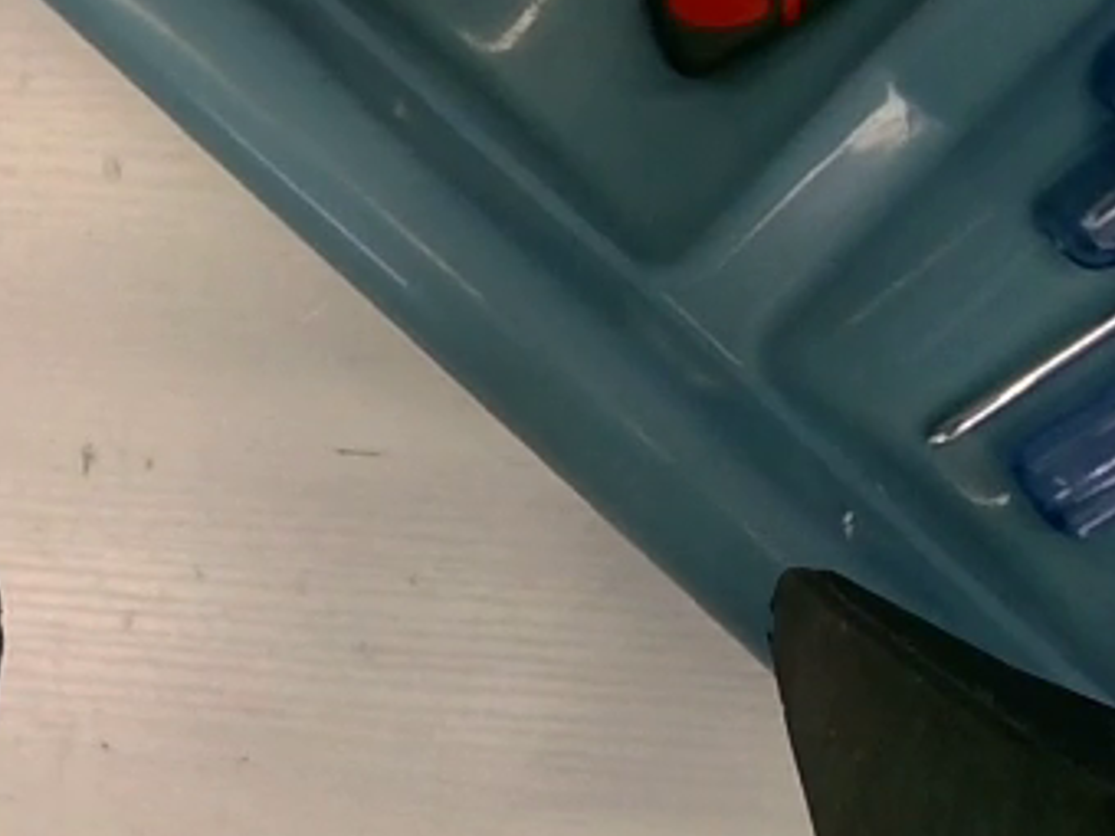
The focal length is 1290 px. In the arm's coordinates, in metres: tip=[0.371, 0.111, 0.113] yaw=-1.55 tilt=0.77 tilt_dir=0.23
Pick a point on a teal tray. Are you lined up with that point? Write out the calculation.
Teal tray: at (444, 162)
Where the gripper would land if it went straight down: (505, 455)
Offset right in the picture ≈ 0.001 m
Offset up in the picture ≈ 0.054 m
Picture right, in the arm's axes = (cos(yaw), sin(yaw)) = (cos(-1.55), sin(-1.55)) = (0.021, -1.000)
Picture up, in the arm's axes = (-sin(yaw), cos(yaw)) = (1.000, 0.021)
Move = offset right * picture right + offset up * picture up = 0.001 * (0.021, -1.000) + 0.054 * (1.000, 0.021) = (0.054, 0.000) m
Goal = tip + move = (0.371, 0.111) + (0.054, 0.000) = (0.425, 0.111) m
Distance to move = sqrt(0.054^2 + 0.000^2) = 0.054 m
Lined up (within 0.02 m)? 0.054 >= 0.02, so no
